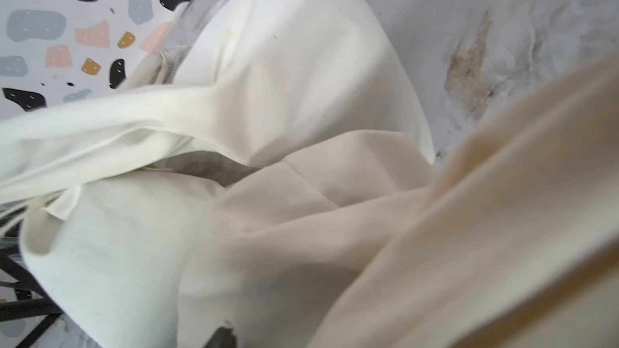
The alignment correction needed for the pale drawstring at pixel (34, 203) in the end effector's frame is 160 millimetres to the left and 7 millimetres up.
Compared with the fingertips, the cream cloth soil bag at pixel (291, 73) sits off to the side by 4 millimetres to the left.
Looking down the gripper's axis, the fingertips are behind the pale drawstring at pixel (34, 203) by 78 millimetres.
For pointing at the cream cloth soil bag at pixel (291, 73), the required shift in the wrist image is up.
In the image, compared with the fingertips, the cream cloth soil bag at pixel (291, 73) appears higher.
